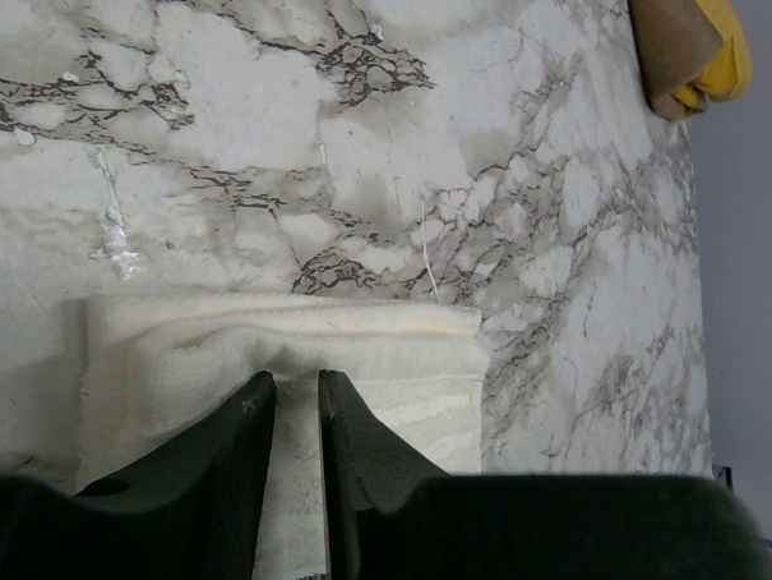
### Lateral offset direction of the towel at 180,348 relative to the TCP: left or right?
Looks like left.

